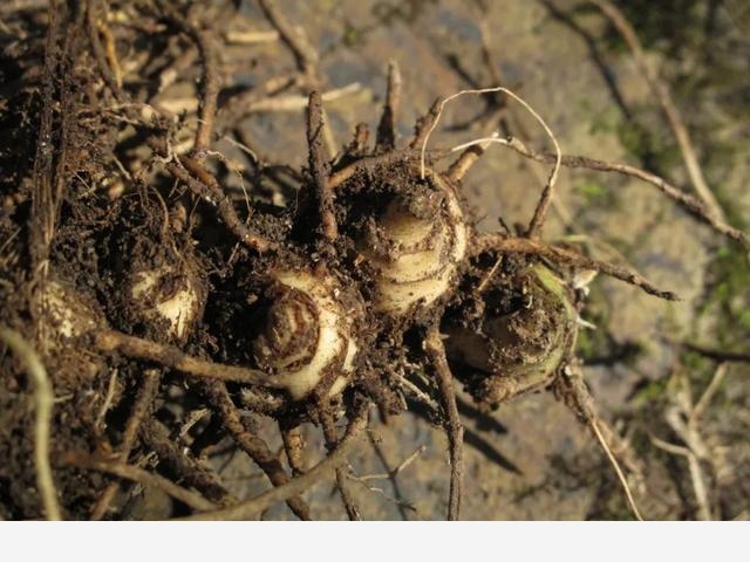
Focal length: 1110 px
> The white tuber flesh at <417, 254> — depth? Report lengths in centimeters.
21.2cm.
> Work out how far the thin fibrous root at <624, 170> is from the camera's viewpoint. Report lengths in centimeters.
24.0cm.
> If I'm looking through this camera, how far away is point <527, 358>? Report lengths in centimeters.
22.3cm.
> I want to know how far point <301, 233> is from the camera. Report lengths in centimeters.
21.8cm.
> Let me know the depth of point <368, 348>. Report lengths in centimeters.
21.7cm.
> Point <436, 365> is how far from the camera? Report lengths in centimeters.
22.2cm.
